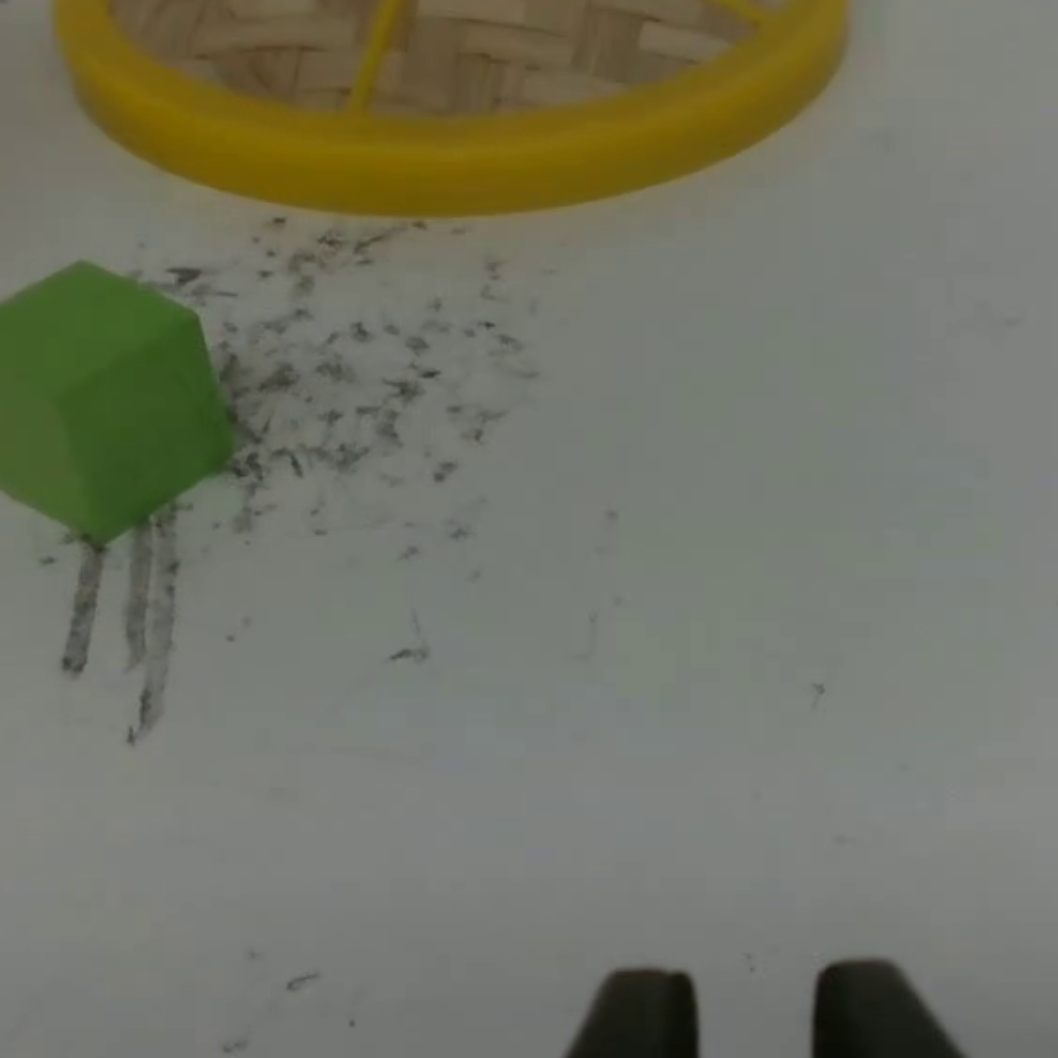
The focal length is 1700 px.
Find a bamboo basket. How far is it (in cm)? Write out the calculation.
Position in the image: (398, 81)
Opposite edges: (77, 80), (826, 80)
Apparent span = 826 − 77 = 749 px
True span ≈ 19.6 cm
Depth = focal length × true span / apparent span = 1700 × 19.6 / 749 = 44.5 cm
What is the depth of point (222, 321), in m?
0.39
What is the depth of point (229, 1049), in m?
0.25
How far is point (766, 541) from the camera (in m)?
0.33
